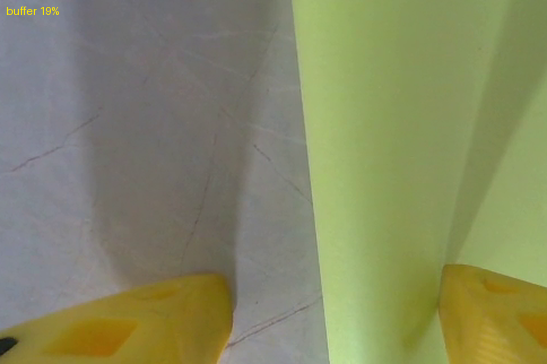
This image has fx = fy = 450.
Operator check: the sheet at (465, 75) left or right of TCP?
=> right
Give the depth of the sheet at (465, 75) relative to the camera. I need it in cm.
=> 8.8
